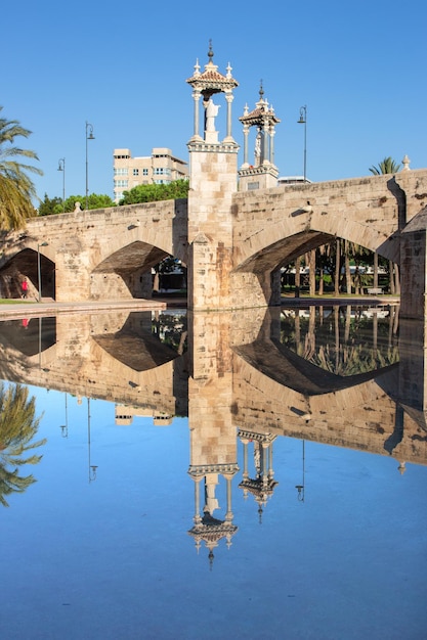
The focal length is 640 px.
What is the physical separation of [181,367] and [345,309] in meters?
17.8

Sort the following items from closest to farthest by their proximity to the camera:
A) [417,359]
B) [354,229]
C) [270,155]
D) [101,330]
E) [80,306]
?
[417,359] → [101,330] → [354,229] → [80,306] → [270,155]

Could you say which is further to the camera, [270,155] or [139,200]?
[139,200]

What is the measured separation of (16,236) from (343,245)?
779 inches

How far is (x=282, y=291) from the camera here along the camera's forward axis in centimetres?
4512

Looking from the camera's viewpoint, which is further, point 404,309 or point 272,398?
point 404,309

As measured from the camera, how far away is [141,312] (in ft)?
82.3

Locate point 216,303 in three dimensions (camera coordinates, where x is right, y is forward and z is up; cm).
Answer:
(11, 2312, 61)

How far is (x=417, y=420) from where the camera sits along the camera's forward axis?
246 inches

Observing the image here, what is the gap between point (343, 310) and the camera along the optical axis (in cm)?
2617

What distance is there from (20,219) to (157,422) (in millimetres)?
22546

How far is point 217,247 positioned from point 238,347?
10.6 metres

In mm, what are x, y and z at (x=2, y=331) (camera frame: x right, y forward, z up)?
(-5307, 16109, -296)

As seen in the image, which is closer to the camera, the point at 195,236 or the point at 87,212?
the point at 195,236

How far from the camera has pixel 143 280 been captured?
34.9m

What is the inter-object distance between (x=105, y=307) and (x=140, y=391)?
18.3 meters

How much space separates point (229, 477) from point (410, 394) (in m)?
3.82

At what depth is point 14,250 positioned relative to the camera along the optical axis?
112 ft

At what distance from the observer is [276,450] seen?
536 centimetres

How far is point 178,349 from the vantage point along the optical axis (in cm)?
1288

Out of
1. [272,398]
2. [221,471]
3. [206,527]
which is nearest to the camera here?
[206,527]

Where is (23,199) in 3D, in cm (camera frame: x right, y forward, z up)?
(-823, 2766, 520)

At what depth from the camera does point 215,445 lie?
5457 mm
